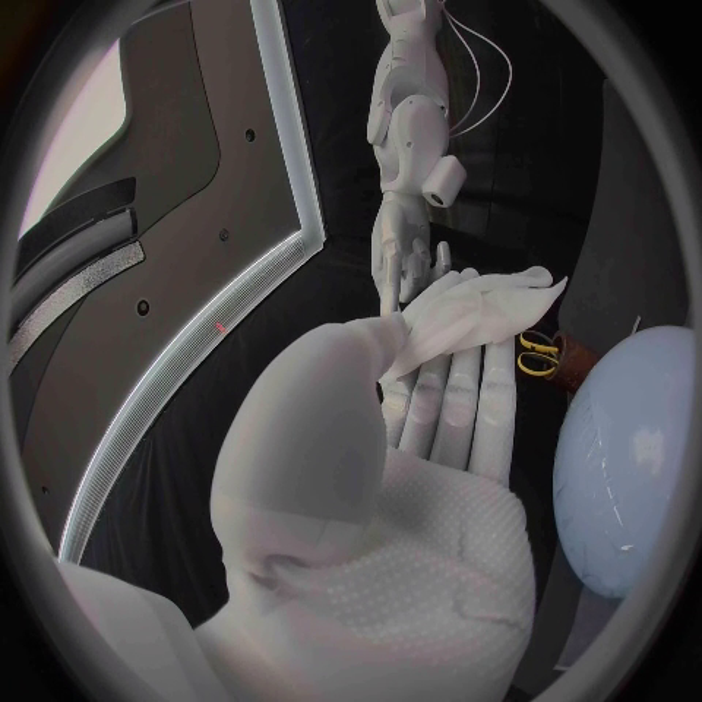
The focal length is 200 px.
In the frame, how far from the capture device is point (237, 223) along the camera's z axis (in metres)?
1.00

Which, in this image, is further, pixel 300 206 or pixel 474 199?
pixel 300 206

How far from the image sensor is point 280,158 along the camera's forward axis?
1032 mm

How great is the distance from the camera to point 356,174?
3.552 ft

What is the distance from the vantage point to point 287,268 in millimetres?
1360

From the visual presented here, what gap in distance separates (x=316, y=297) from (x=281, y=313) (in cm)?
23.0

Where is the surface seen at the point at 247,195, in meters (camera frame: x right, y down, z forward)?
(-0.652, -0.777, 0.983)

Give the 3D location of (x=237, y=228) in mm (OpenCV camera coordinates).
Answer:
(-713, -609, 1016)

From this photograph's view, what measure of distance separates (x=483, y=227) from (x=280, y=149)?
1.33 metres

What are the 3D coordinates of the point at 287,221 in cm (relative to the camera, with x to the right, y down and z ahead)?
(-46.7, -74.1, 125.1)

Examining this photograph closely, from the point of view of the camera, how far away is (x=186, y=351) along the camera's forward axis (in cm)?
98.1

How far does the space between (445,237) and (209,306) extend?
1.47 metres

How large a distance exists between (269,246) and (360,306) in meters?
0.75

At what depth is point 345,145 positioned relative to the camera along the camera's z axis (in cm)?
98.8

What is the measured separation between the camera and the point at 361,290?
110.4cm

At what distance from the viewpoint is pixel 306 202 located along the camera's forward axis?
4.273 feet

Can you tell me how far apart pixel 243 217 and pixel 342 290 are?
0.74 metres

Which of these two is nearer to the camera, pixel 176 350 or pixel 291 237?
pixel 176 350

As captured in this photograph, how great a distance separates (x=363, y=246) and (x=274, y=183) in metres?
0.71

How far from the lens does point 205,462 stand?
704 mm
